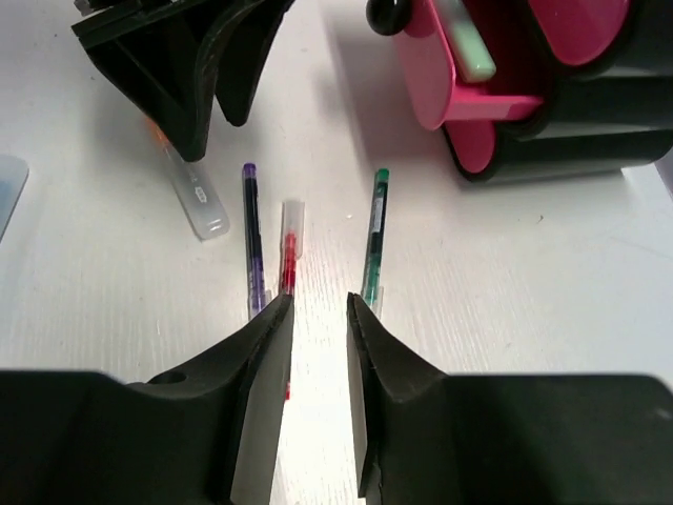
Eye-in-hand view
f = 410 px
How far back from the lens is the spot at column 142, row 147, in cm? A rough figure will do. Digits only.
30
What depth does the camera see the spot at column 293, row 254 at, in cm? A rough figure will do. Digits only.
29
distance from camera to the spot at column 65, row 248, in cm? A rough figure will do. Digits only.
26
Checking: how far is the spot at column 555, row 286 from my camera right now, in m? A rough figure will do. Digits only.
0.34
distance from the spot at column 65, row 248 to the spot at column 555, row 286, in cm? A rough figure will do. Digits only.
37
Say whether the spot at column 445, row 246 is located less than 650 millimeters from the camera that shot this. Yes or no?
yes
